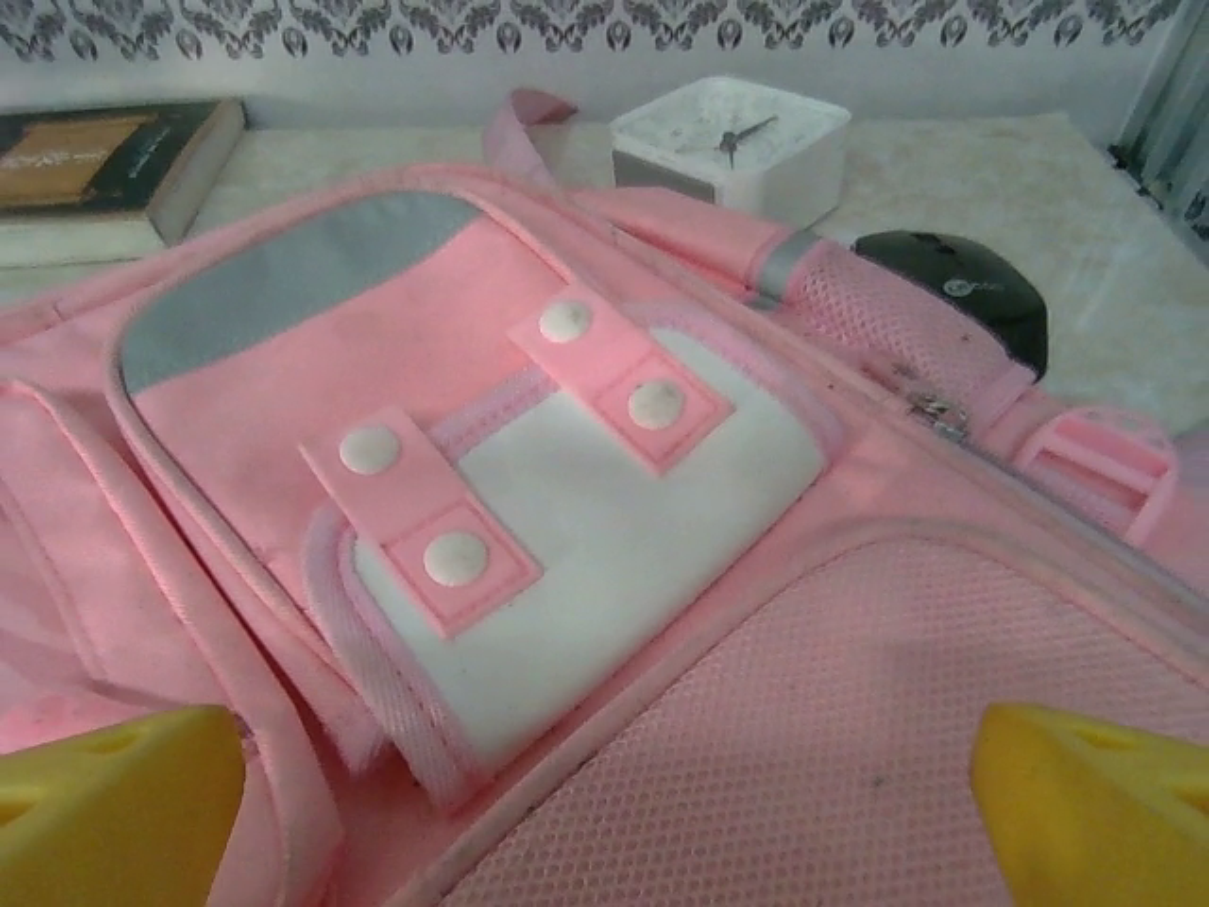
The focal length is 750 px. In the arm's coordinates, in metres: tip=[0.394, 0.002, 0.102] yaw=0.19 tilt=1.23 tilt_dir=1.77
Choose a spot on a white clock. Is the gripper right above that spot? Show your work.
White clock: pixel (728, 142)
Where the gripper would land: (616, 824)
Gap right in the picture ≈ 0.055 m
Gap up in the picture ≈ 0.291 m
Picture right, in the arm's axes = (cos(yaw), sin(yaw)) = (cos(0.19), sin(0.19)) = (0.982, 0.189)
Picture up, in the arm's axes = (-sin(yaw), cos(yaw)) = (-0.189, 0.982)
Move = gap right · picture right + gap up · picture up = 0.055 · (0.982, 0.189) + 0.291 · (-0.189, 0.982) = (-0.001, 0.296) m
Target = tip + move = (0.394, 0.002) + (-0.001, 0.296) = (0.393, 0.298) m
Length of the move = √((-0.001)² + 0.296²) = 0.296 m
Lined up (within 0.02 m)? 0.296 ≥ 0.02, so no
